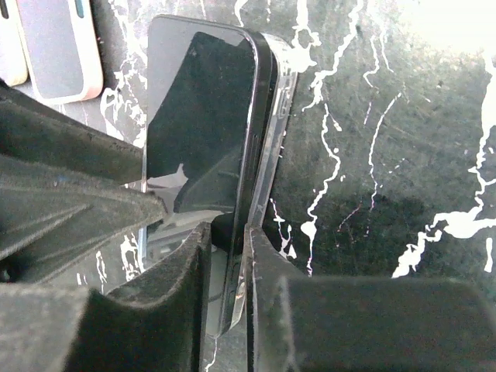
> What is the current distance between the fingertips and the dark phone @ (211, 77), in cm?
roughly 6.4 cm
